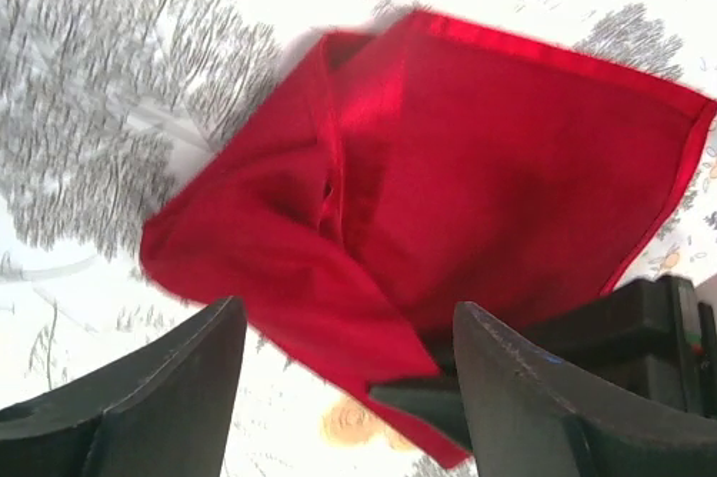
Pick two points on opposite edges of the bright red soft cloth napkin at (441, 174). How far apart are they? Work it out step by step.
Physical span ≈ 15.9 cm
Opposite edges: (297, 360), (543, 44)
Apparent span = √((543 - 297)² + (360 - 44)²) = 400 px
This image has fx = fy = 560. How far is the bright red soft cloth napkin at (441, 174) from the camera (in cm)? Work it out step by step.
Depth = focal length · physical span / apparent span = 560 · 15.9 / 400 = 22.3 cm
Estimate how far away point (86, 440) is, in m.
0.064
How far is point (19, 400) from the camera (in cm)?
21.5
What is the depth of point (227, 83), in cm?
18.3
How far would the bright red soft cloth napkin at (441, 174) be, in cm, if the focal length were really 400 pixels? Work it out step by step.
Depth = focal length · physical span / apparent span = 400 · 15.9 / 400 = 15.9 cm
